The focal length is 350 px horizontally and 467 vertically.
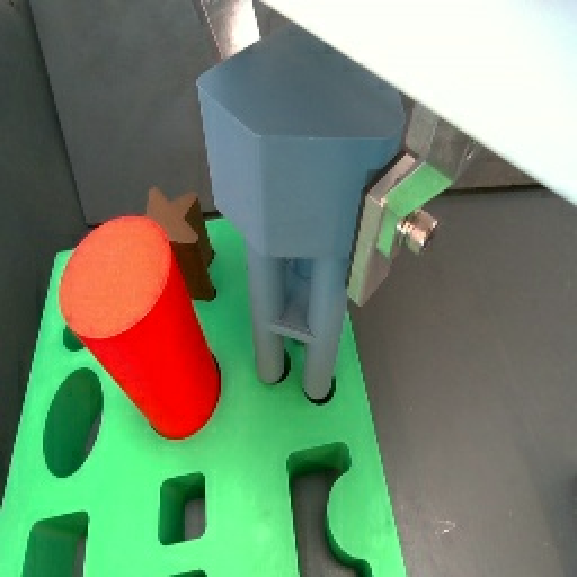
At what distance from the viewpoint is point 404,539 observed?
23.4cm

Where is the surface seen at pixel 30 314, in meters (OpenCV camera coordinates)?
(-0.214, 0.015, 0.298)

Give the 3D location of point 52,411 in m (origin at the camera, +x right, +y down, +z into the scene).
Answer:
(-0.158, 0.062, 0.242)

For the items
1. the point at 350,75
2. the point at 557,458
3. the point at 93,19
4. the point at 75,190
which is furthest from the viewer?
the point at 75,190

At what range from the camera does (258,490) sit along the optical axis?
8.17 inches

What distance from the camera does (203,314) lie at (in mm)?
263

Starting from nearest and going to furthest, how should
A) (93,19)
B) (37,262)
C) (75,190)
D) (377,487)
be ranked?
(377,487) < (37,262) < (93,19) < (75,190)

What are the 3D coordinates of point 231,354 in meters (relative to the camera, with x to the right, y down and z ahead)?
(-0.035, 0.033, 0.247)

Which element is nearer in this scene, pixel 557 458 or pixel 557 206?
pixel 557 458

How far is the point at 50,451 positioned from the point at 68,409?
2.7 centimetres

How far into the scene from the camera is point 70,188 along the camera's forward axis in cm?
36.1

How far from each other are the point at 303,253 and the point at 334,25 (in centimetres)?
8.3

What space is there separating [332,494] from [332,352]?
0.06 m

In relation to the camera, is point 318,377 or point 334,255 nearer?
point 334,255

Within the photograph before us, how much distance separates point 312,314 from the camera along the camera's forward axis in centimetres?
18.9

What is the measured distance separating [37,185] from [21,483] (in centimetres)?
20.4

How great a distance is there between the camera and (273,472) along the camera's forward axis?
211mm

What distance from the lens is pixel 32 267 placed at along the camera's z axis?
0.30 metres

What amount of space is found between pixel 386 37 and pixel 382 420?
23.4 cm

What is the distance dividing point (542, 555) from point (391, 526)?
115 millimetres

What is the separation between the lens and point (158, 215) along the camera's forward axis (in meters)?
0.24

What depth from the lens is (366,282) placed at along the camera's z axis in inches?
5.46

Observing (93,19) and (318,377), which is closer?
(318,377)
